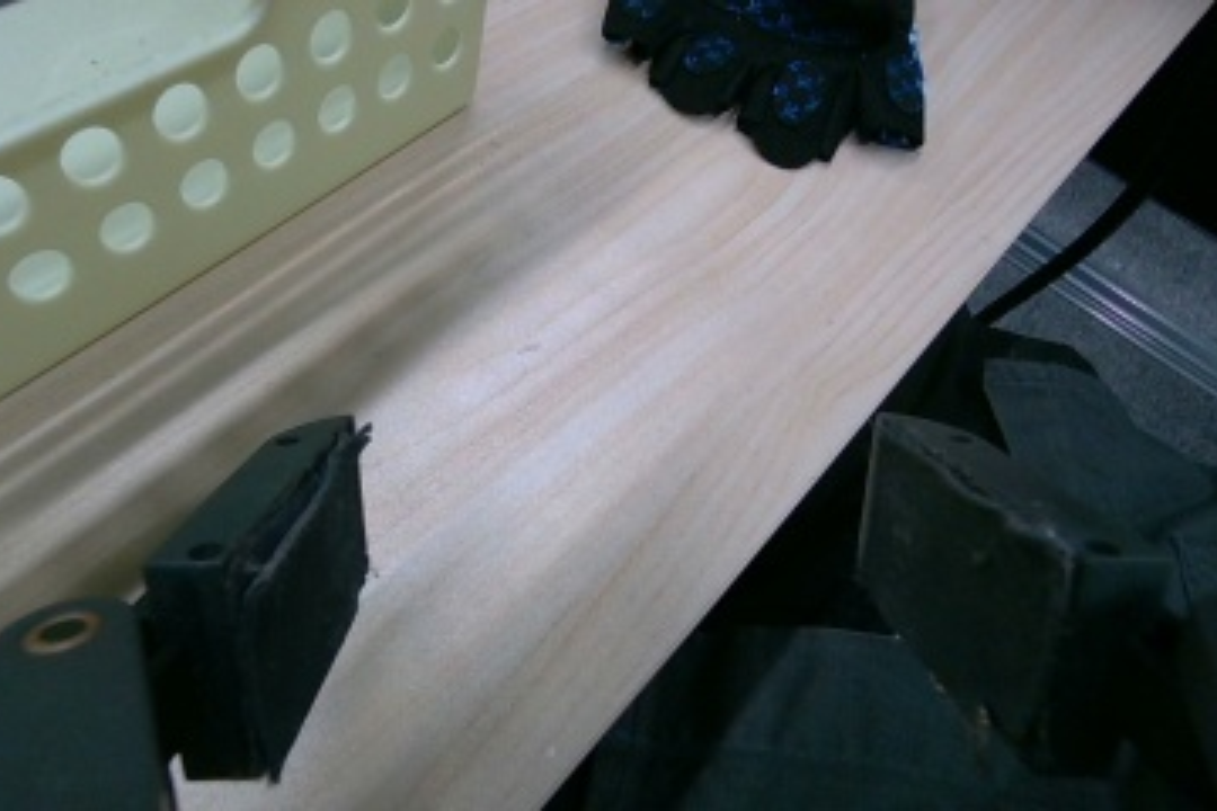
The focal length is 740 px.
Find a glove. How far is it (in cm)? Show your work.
Pixel: (809, 62)
Opposite edges: (650, 84), (921, 84)
Span in the image = 921 - 650 = 271 px
True span: about 7.3 cm
Distance from the camera = focal length * true span / span in the image = 740 * 7.3 / 271 = 19.9 cm
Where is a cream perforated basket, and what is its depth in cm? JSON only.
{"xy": [133, 126], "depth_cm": 10.9}
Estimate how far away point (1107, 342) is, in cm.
116.5
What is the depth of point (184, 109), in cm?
11.3
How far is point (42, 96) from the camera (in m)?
0.16
